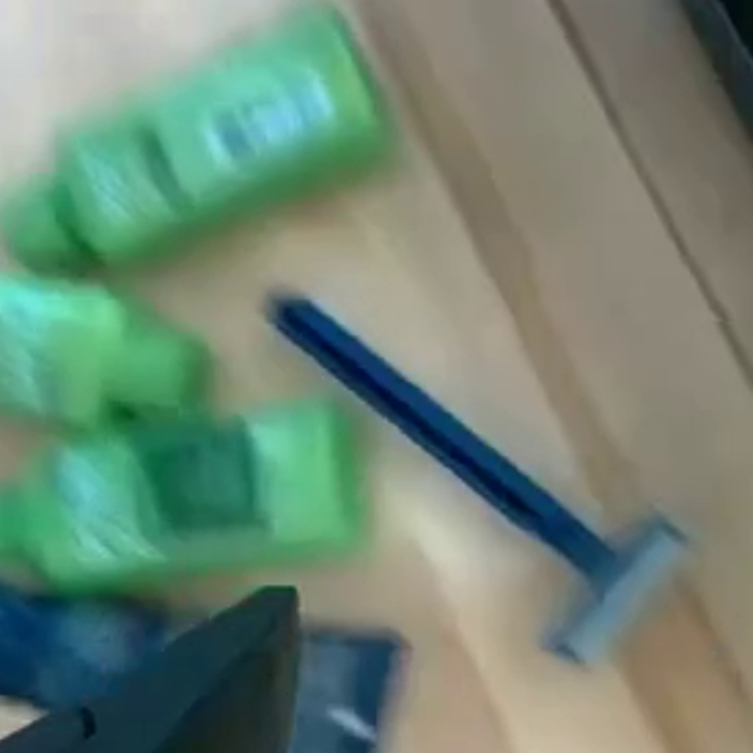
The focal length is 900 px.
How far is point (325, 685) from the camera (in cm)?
21.4
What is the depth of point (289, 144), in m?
0.207
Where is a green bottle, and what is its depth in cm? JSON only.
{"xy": [267, 125], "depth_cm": 20.6}
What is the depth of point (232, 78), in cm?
20.7
